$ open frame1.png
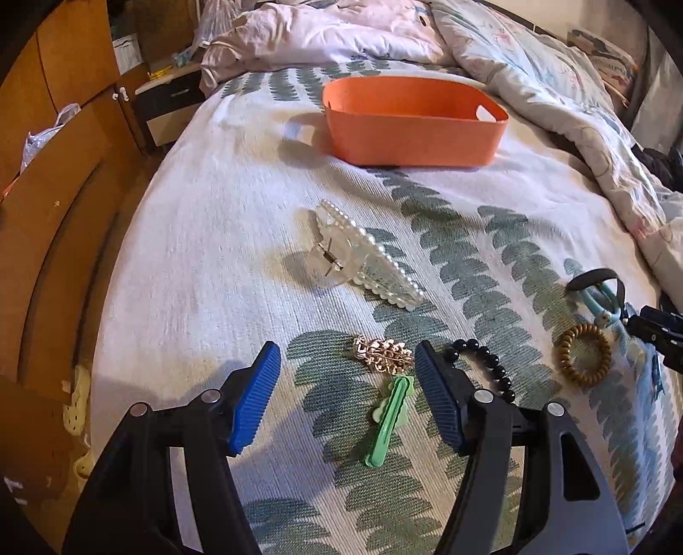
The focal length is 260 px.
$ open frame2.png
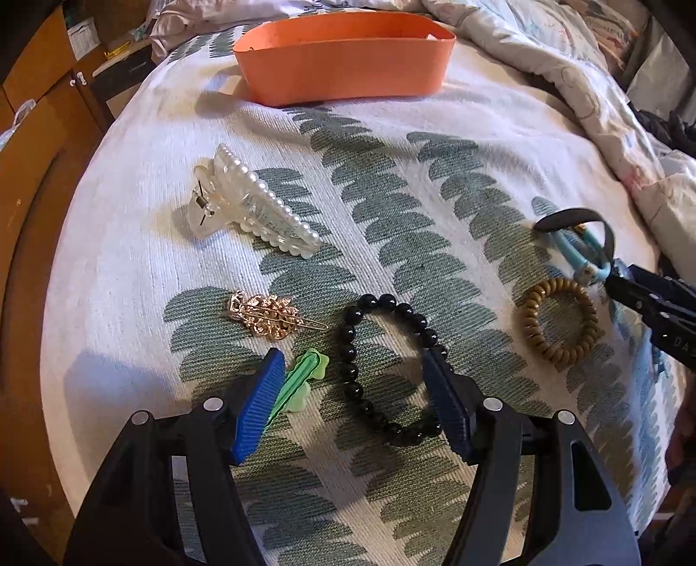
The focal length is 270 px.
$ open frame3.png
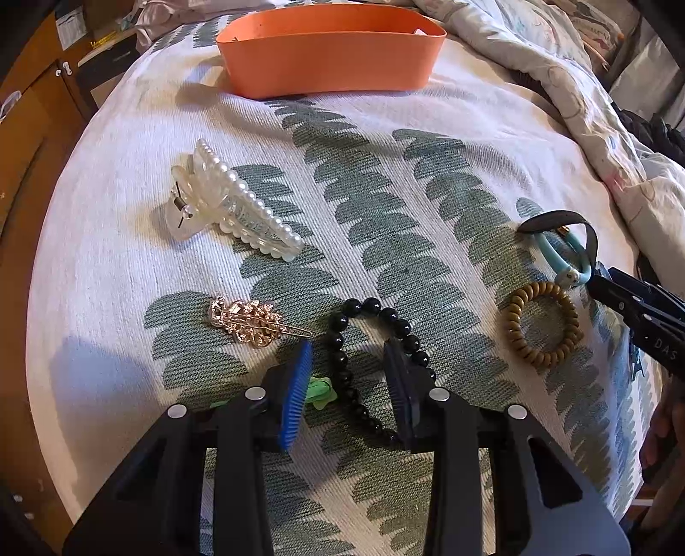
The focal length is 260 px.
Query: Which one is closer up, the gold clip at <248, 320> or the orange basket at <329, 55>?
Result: gold clip
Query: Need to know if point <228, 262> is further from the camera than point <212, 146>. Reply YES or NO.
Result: NO
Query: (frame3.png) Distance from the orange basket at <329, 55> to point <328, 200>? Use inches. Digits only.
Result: 4.9
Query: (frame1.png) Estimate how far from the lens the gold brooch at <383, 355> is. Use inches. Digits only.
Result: 6.0
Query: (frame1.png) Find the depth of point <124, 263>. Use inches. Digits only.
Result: 7.9
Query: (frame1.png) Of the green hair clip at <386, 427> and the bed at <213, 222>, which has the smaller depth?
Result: green hair clip
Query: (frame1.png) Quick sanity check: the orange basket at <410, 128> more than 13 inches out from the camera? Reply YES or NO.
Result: NO
